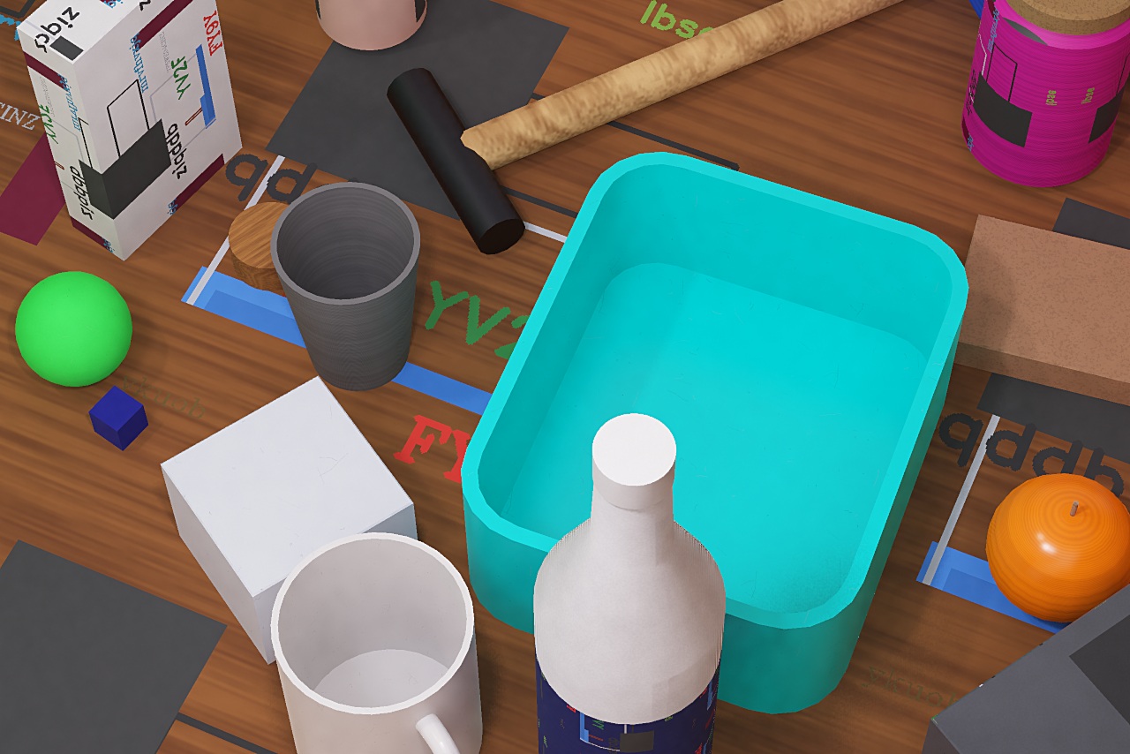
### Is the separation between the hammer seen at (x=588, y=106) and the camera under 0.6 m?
No.

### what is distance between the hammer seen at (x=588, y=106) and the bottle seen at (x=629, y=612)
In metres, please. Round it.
0.4

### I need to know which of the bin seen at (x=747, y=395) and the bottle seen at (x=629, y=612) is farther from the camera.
bin

